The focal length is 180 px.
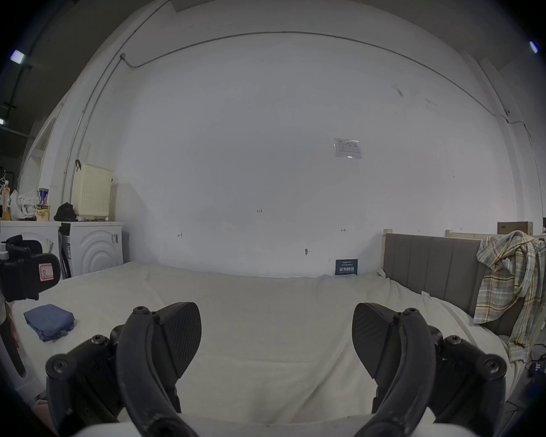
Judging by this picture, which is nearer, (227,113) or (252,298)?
(252,298)

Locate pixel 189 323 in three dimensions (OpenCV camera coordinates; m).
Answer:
(-0.044, 0.054, 0.075)

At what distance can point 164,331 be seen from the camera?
0.053m

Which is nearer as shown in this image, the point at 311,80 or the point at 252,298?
the point at 252,298

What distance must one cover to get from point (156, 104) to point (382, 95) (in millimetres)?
2350

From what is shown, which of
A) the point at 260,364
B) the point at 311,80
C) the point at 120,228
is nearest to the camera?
the point at 260,364

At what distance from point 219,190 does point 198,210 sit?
231mm

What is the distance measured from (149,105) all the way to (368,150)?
2.276m

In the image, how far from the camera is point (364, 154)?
1237 millimetres

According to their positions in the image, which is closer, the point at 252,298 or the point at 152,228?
the point at 252,298

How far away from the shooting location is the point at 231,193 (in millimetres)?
1279

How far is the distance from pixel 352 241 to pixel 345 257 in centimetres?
12.6

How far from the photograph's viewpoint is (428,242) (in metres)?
0.643

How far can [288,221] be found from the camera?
124.5 centimetres

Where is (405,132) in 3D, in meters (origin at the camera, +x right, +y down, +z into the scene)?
(1.235, -0.818, 1.218)

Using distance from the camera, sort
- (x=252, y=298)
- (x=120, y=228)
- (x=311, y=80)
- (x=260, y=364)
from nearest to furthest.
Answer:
(x=260, y=364) → (x=252, y=298) → (x=120, y=228) → (x=311, y=80)

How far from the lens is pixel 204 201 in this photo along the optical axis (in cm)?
128.9

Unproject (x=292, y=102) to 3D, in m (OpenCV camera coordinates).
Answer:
(0.158, -0.994, 1.290)

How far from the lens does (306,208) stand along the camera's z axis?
1.243m

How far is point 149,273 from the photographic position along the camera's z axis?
0.944m

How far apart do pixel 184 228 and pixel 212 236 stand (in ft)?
0.820

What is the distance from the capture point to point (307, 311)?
2.120 feet

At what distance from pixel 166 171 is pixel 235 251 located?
940mm
